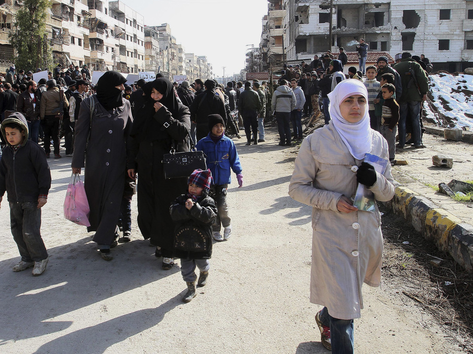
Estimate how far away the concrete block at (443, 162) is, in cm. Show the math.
Endpoints: (432, 159), (453, 161)
Actual size ≈ 36.2 cm
Apparent size = √((453 − 432)² + (161 − 159)²) = 21 px
Focal length ≈ 390 px
Distance = focal length × actual size / apparent size = 390 × 36.2 / 21 = 672.3 cm
